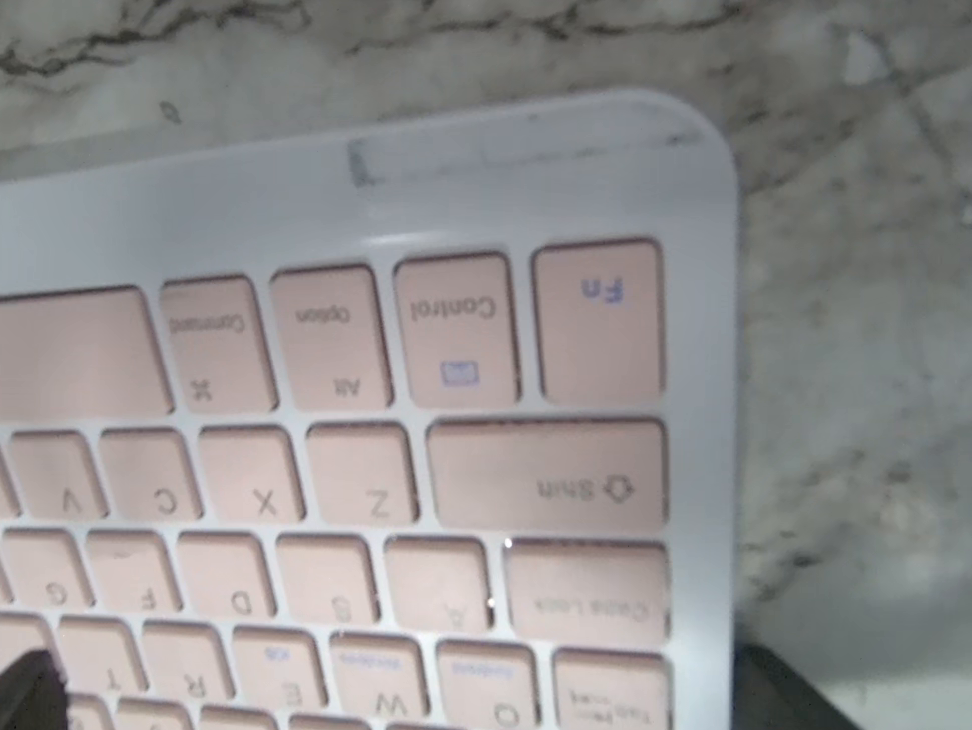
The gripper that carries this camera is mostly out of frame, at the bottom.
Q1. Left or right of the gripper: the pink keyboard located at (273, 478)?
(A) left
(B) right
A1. (A) left

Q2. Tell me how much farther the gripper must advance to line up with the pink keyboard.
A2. 8 mm

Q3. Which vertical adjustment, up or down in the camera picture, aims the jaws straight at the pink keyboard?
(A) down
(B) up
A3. (B) up

